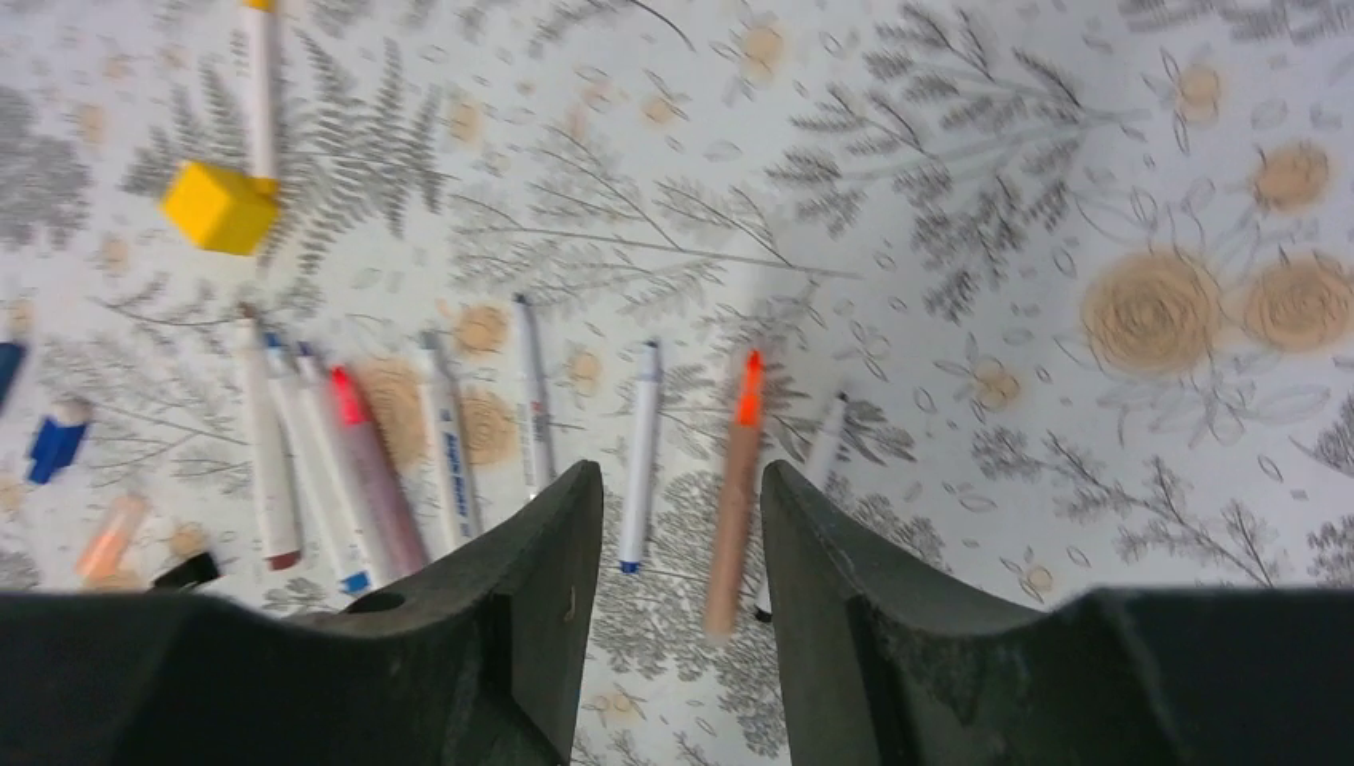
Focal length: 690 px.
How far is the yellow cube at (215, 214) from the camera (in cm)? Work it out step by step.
True size ~ 3.5 cm
Edges: (196, 243), (242, 173)
Size in pixels = sqrt((242 - 196)**2 + (243 - 173)**2) = 84 px
Distance = focal length * true size / size in pixels = 690 * 3.5 / 84 = 28.8 cm
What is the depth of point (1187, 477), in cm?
22.0
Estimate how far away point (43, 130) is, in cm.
31.1
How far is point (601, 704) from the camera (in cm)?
26.8
